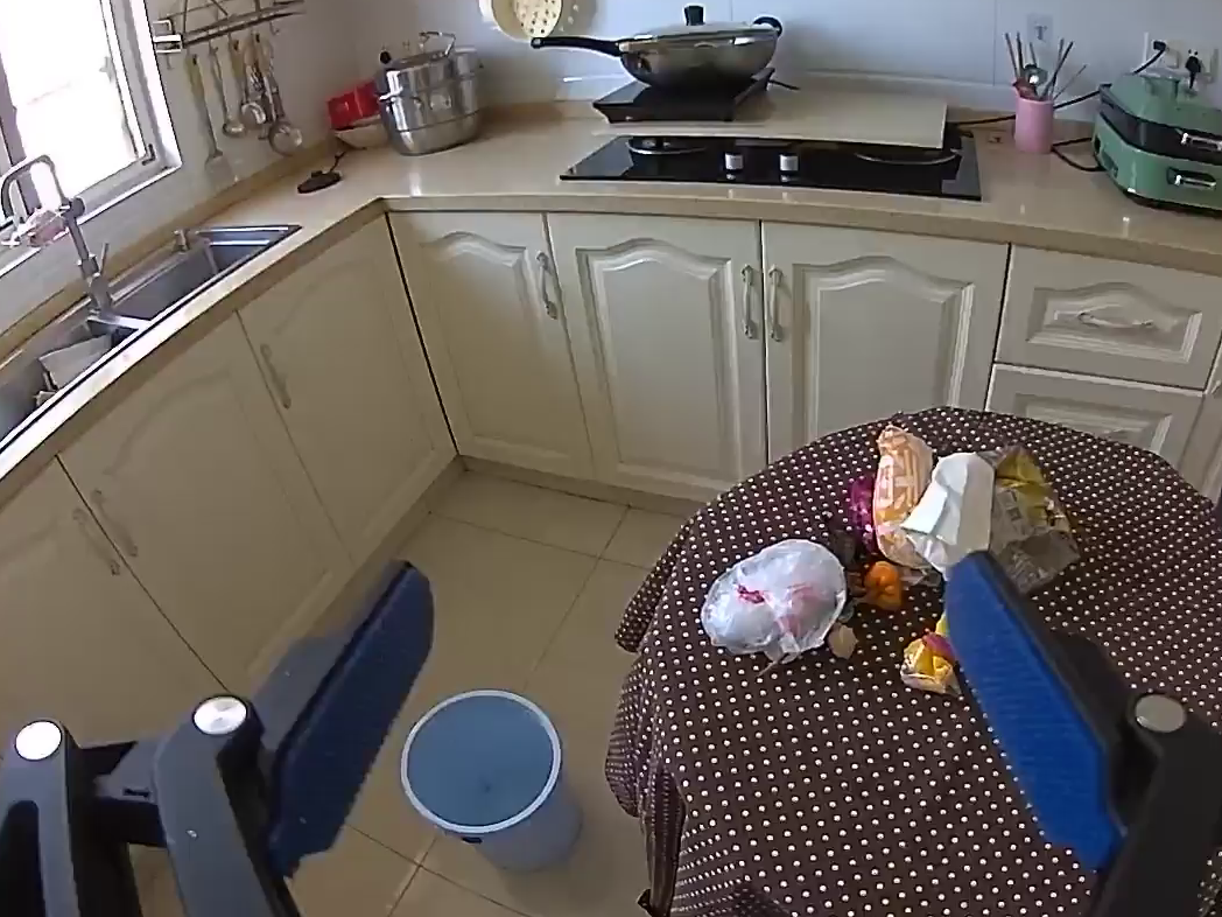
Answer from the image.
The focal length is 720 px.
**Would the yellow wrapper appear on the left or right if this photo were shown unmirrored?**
right

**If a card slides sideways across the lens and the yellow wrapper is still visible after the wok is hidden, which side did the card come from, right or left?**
left

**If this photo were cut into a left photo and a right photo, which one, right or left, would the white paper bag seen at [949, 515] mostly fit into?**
right

